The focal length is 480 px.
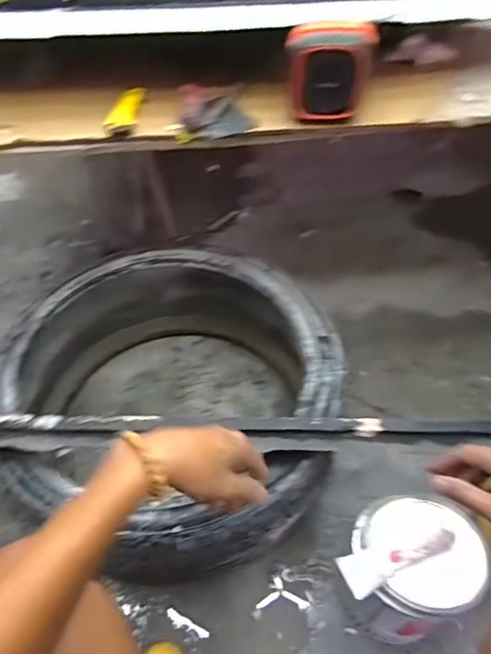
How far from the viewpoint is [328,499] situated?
0.911m

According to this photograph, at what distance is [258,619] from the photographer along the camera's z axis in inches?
29.97

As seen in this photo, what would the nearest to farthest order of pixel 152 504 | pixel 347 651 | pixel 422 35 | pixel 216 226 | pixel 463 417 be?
pixel 152 504 → pixel 347 651 → pixel 422 35 → pixel 463 417 → pixel 216 226

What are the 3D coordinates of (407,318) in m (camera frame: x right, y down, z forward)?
(0.344, -0.014, 1.080)

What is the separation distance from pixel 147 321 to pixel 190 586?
1.895ft

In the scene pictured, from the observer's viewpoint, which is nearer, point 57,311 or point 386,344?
point 57,311

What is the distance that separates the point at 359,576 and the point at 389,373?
555mm

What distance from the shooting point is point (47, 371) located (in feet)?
3.340

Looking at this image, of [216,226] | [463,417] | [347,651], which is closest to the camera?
[347,651]

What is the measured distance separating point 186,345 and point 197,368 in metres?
0.071

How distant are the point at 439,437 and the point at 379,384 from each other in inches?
15.39

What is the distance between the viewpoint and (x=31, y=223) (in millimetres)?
1551

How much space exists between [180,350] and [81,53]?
0.629 m

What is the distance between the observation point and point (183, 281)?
1103 millimetres

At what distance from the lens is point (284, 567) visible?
0.815 metres

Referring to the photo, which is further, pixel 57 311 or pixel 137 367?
pixel 137 367

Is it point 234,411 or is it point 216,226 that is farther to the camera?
point 216,226

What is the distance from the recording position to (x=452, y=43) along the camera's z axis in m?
0.845

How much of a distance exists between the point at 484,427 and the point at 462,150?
3.498 feet

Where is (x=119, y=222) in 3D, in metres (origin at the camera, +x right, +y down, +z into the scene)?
(-0.295, -0.239, 1.127)

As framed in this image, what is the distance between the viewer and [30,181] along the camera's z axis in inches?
60.43

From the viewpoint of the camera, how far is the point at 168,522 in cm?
64.0

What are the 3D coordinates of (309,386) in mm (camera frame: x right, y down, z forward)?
(101, 97, 780)
